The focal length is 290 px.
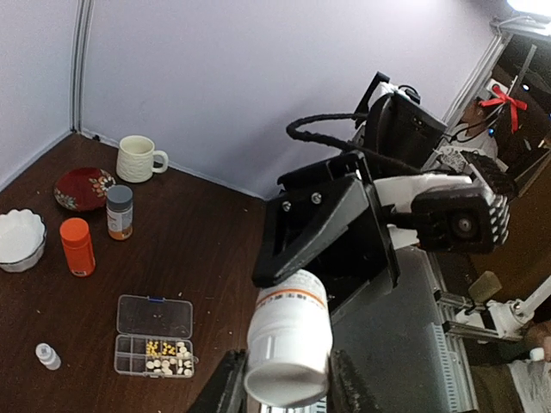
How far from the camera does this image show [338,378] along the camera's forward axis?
75 millimetres

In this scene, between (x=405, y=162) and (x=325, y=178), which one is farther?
(x=405, y=162)

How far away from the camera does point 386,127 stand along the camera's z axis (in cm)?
21.8

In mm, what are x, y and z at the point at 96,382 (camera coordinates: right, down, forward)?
(-285, 256, 330)

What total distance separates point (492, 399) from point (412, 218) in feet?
2.71

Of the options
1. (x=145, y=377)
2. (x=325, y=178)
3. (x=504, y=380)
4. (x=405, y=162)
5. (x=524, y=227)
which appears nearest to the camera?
(x=325, y=178)

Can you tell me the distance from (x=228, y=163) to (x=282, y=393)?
2.552 ft

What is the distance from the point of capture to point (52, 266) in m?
0.42

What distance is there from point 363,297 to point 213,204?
0.62 metres

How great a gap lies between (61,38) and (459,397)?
1.38 m

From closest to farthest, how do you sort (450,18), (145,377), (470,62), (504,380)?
(145,377) → (450,18) → (470,62) → (504,380)

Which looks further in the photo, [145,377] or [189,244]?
[189,244]

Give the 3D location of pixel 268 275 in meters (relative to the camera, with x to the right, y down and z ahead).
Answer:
(-0.007, 0.026, 0.124)

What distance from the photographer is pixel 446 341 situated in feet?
2.18

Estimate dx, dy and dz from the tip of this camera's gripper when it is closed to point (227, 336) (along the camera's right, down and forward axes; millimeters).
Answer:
(-101, 165, 392)

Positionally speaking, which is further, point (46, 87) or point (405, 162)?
point (46, 87)

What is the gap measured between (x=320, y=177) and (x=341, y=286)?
2.76 inches

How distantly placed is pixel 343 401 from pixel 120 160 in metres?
0.73

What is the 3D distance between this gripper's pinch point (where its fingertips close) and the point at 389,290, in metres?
0.10

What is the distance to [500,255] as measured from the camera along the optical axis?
2.23 meters

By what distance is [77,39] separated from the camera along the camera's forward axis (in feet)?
1.86

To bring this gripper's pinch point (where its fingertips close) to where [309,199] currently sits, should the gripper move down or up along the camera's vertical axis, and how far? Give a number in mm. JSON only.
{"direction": "up", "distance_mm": 63}

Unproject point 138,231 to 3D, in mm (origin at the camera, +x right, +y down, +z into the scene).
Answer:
(-312, 35, 570)

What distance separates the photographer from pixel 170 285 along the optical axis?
0.52 meters

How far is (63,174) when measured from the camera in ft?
1.91

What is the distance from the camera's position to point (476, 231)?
0.13m

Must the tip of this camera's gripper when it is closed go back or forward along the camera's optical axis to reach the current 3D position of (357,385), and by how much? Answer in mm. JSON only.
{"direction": "back", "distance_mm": 24}
